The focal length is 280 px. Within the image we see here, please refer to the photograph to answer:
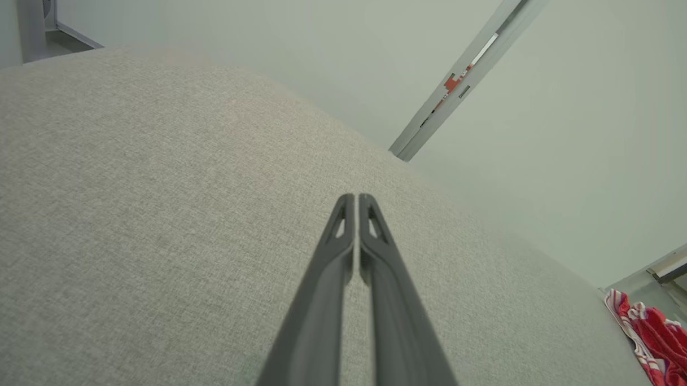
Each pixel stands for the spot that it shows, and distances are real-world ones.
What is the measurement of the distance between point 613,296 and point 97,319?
77.5 cm

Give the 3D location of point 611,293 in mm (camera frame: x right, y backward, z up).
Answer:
(535, -522, -201)

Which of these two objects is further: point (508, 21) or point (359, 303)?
point (508, 21)

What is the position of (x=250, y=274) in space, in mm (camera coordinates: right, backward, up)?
(-63, -189, -55)

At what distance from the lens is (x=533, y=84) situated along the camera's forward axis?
644mm

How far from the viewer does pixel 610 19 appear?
1.793ft

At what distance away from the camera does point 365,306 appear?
0.216 metres

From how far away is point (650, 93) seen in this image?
61.3 centimetres

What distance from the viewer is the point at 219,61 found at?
38.7 centimetres

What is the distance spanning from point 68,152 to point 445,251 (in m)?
0.350

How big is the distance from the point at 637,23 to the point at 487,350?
2.559 feet

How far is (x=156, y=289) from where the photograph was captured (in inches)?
6.18

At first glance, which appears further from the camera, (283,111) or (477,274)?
(283,111)

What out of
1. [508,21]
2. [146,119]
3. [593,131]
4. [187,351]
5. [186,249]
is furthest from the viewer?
[593,131]

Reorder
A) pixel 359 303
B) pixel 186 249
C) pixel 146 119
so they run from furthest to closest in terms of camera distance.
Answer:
1. pixel 146 119
2. pixel 359 303
3. pixel 186 249

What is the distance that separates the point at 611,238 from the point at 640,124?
1.330ft

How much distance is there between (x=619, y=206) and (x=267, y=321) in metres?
1.082

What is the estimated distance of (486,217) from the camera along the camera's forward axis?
0.479m

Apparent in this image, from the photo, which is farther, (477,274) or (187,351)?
(477,274)

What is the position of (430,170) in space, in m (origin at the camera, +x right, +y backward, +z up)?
(0.260, -0.815, 0.067)

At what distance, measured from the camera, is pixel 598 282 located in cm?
97.9

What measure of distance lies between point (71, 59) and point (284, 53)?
49.2 cm

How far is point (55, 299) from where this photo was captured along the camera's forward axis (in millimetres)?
132
